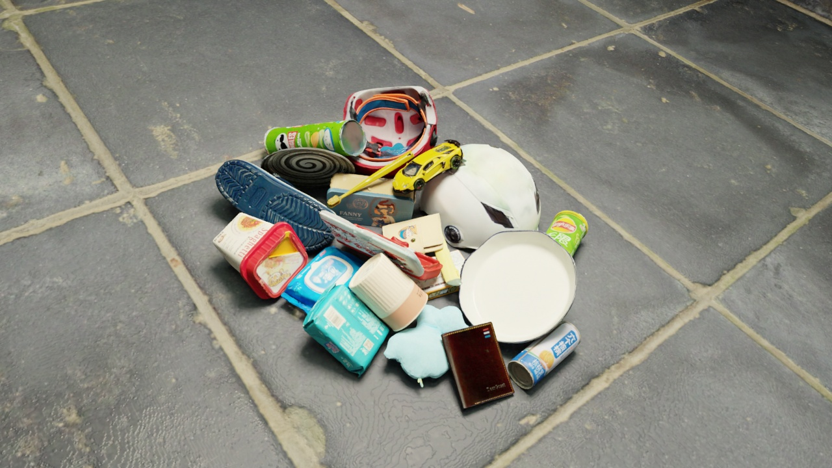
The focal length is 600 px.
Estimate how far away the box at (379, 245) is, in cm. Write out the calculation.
Edge pixels: (319, 214), (440, 272)
True span: about 23.4 cm
Span in pixels = sqrt((440 - 319)^2 + (272 - 214)^2) = 134 px
Depth = focal length * true span / span in pixels = 600 * 23.4 / 134 = 104.8 cm
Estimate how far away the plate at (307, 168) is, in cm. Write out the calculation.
Edge pixels: (261, 167), (354, 167)
True span: about 18.0 cm
Span in pixels = 354 - 261 = 93 px
Depth = focal length * true span / span in pixels = 600 * 18.0 / 93 = 116.1 cm
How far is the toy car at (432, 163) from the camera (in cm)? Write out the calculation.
Edge pixels: (392, 186), (461, 148)
True span: about 14.8 cm
Span in pixels = sqrt((461 - 392)^2 + (186 - 148)^2) = 79 px
Depth = focal length * true span / span in pixels = 600 * 14.8 / 79 = 112.4 cm
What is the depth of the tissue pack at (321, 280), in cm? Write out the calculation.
Edge pixels: (347, 252), (296, 306)
True span: about 13.0 cm
Span in pixels = sqrt((347 - 296)^2 + (306 - 252)^2) = 74 px
Depth = focal length * true span / span in pixels = 600 * 13.0 / 74 = 105.4 cm
